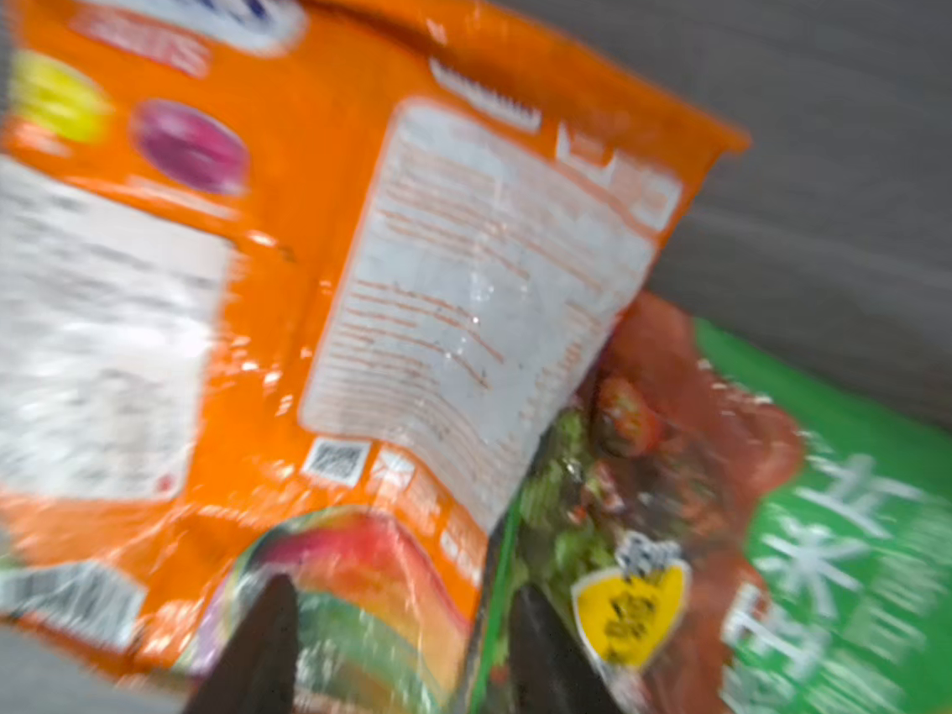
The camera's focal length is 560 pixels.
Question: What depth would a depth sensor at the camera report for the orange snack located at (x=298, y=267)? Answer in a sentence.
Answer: The orange snack located at (x=298, y=267) appears at a camera distance of 9.6 centimetres.

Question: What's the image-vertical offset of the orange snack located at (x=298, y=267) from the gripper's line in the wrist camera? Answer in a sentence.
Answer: Viewed through the wrist-mounted camera, the orange snack located at (x=298, y=267) is displaced vertically from the gripper's boresight by 4.7 centimetres up.

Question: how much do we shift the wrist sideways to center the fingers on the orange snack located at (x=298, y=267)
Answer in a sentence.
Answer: The left/right gap between the gripper fingers and the orange snack located at (x=298, y=267) measures 1.7 centimetres left.

